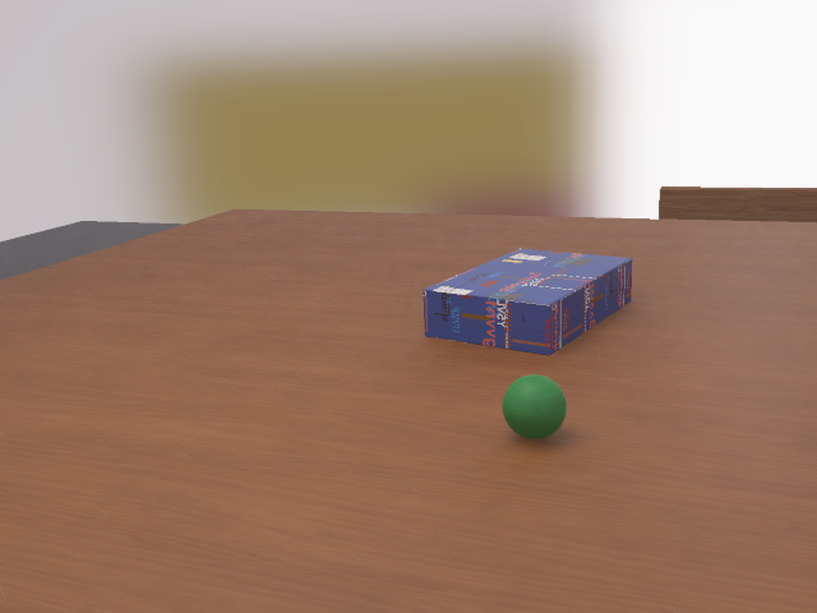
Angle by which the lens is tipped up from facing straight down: 75 degrees
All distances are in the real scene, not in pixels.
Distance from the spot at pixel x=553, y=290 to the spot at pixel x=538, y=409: 220 millimeters
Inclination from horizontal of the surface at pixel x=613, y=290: 90 degrees
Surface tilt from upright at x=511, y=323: 0 degrees
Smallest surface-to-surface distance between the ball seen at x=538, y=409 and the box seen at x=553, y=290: 138 millimeters
